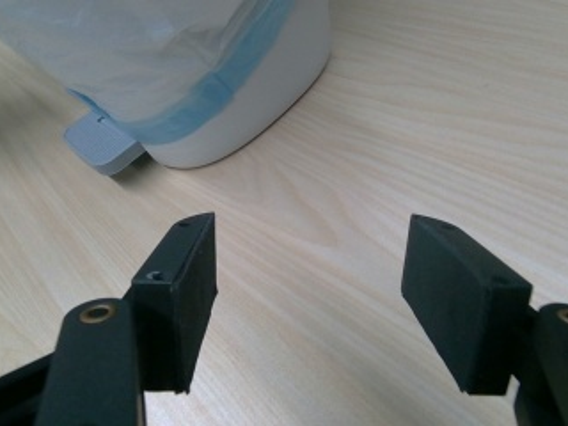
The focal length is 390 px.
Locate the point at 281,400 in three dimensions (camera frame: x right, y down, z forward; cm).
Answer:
(-0.1, 8.4, 17.2)

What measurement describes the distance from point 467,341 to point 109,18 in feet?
0.570

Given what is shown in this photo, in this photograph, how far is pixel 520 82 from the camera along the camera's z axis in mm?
249

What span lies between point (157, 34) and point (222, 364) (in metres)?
0.157

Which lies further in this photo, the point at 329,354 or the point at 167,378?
the point at 329,354

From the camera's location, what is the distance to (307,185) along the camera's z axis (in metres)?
0.239

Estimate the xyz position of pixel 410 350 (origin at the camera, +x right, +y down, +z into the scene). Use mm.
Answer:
(56, 61, 172)

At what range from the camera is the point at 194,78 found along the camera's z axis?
0.656 feet

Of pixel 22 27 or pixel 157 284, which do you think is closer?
pixel 157 284

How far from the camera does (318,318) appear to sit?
0.189 meters

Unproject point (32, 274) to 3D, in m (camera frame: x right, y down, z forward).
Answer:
(-0.163, 0.040, 0.245)

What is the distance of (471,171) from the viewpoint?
219 millimetres

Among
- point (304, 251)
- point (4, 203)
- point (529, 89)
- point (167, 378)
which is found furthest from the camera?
point (4, 203)

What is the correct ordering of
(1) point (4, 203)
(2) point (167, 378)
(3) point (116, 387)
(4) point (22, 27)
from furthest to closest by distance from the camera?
(1) point (4, 203) → (4) point (22, 27) → (2) point (167, 378) → (3) point (116, 387)

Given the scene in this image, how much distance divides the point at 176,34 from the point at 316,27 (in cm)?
12.5

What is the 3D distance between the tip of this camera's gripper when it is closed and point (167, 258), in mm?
45

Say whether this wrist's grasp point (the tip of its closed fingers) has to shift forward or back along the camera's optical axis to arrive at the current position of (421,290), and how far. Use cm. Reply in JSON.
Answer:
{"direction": "back", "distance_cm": 1.8}

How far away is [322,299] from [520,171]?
12.9 cm

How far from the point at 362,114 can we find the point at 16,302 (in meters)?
0.253

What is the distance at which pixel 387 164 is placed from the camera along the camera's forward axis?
23.5 centimetres

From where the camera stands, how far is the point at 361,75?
0.286 m

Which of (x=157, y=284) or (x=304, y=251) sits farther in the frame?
(x=304, y=251)

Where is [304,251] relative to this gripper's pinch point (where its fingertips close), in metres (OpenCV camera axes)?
(0.005, 0.014, 0.100)

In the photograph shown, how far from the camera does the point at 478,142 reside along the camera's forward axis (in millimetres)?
230

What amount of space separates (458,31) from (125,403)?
0.329m

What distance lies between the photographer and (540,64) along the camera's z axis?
25.4cm

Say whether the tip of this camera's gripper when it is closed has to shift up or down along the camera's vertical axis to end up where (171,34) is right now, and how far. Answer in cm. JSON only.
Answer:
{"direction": "up", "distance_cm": 8.8}
